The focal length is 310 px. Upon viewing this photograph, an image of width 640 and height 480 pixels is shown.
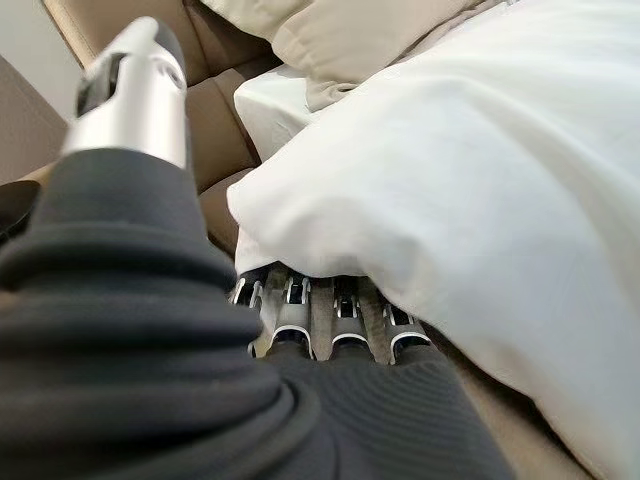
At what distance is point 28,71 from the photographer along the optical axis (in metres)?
0.552

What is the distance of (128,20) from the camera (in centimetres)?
52.2

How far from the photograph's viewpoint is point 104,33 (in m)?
0.524

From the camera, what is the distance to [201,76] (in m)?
0.602

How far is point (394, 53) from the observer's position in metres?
0.499

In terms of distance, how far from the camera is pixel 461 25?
21.70 inches
